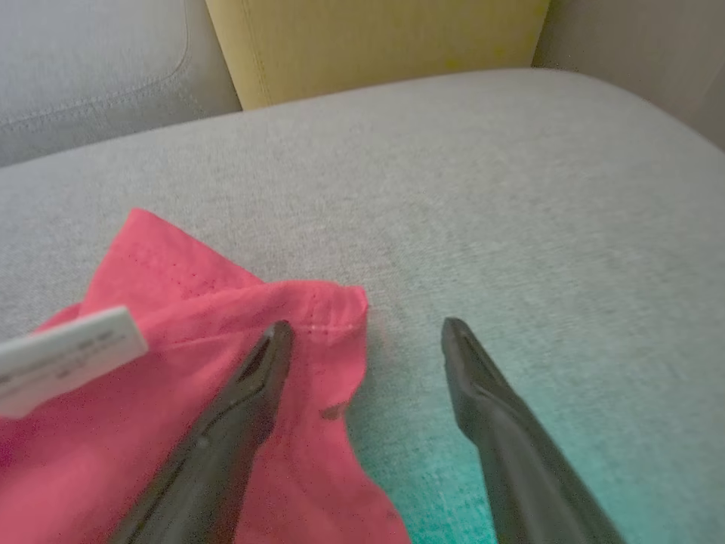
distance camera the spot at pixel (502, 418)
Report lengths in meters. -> 0.074
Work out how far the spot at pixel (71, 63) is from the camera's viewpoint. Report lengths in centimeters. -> 35.8
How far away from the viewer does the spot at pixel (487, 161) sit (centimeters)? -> 19.6
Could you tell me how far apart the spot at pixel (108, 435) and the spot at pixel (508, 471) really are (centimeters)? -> 8.2
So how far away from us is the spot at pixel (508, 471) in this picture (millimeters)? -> 65
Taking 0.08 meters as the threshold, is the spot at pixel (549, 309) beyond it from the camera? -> Yes
